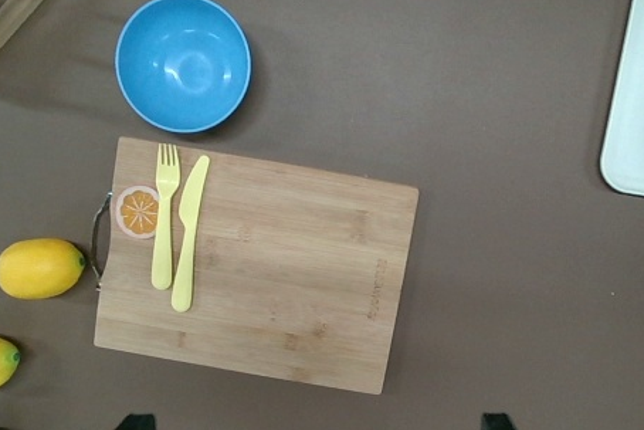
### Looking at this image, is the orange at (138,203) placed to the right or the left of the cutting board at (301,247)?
Left.

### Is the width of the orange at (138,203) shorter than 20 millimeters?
No.

